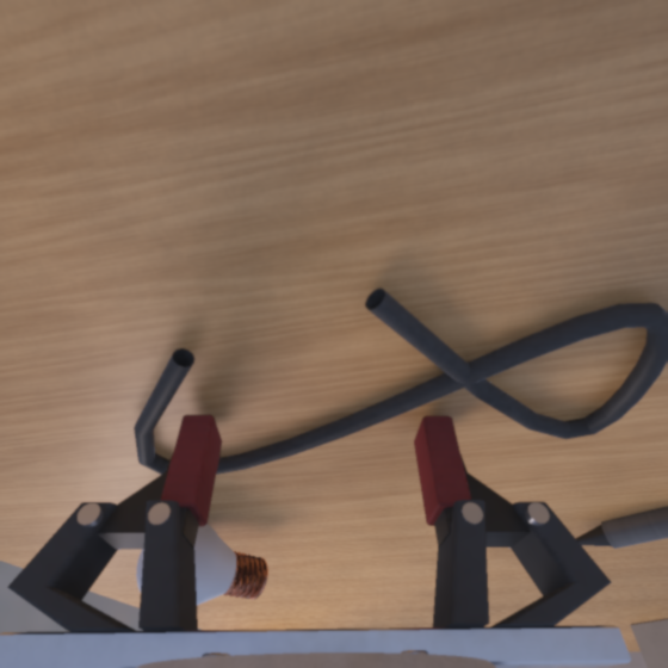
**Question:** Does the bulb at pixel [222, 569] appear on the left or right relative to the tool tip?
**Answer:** left

